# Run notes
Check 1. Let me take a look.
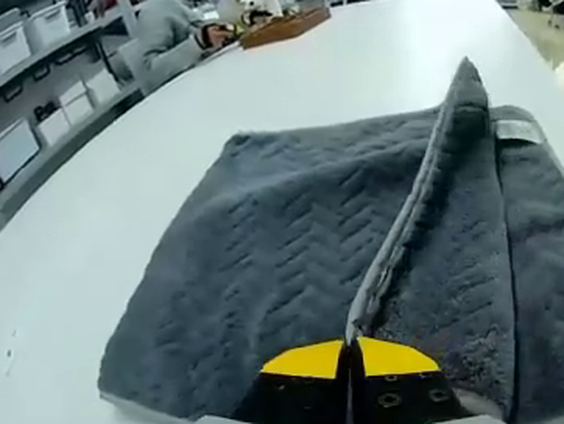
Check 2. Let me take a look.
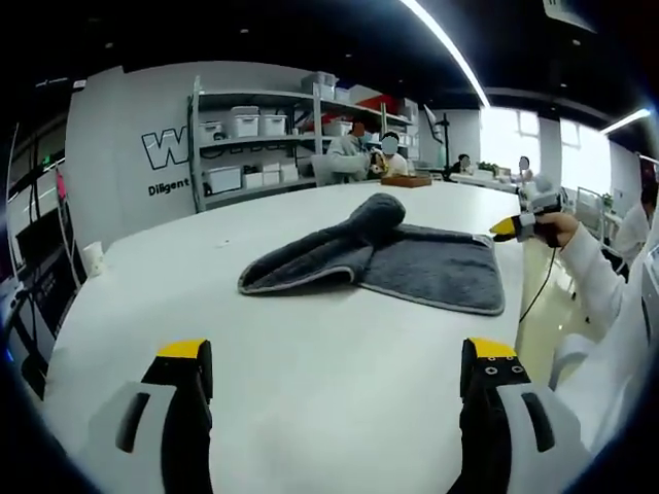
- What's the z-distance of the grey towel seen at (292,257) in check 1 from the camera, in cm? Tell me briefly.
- Approximately 24.0 centimetres.
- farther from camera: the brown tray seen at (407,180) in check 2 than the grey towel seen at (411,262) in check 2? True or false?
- True
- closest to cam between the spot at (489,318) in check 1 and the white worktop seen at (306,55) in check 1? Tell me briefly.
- It looks like the spot at (489,318) in check 1 is nearer.
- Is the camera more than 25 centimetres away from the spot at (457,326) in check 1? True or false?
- False
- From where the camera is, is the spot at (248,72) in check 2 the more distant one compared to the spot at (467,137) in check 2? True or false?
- False
